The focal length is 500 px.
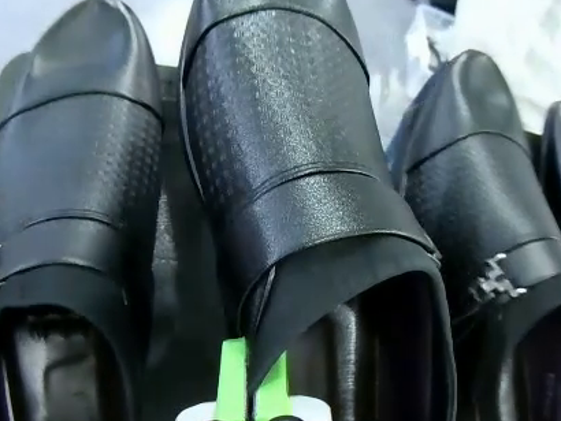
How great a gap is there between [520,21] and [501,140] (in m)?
0.267

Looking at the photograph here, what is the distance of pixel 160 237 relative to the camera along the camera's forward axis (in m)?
0.257

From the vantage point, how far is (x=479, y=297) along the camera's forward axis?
0.230 metres

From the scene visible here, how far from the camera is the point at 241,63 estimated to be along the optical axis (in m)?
0.161

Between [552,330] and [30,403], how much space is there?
0.274m

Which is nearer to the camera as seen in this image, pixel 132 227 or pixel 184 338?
pixel 132 227

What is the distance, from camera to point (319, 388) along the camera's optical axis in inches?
6.08

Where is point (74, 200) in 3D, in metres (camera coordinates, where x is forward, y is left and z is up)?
(0.185, 0.081, 0.005)

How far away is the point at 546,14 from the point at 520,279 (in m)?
0.374

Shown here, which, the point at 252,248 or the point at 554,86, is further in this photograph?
the point at 554,86

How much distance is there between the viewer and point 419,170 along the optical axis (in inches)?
11.18

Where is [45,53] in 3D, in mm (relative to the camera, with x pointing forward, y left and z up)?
(232, 122, 84)

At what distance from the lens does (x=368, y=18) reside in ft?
5.641

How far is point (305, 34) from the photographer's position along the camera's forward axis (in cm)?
16.8

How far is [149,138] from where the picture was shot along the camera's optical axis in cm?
22.7

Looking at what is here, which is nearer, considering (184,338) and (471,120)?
(184,338)

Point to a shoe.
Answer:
[290, 161]

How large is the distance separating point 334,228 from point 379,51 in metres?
1.672
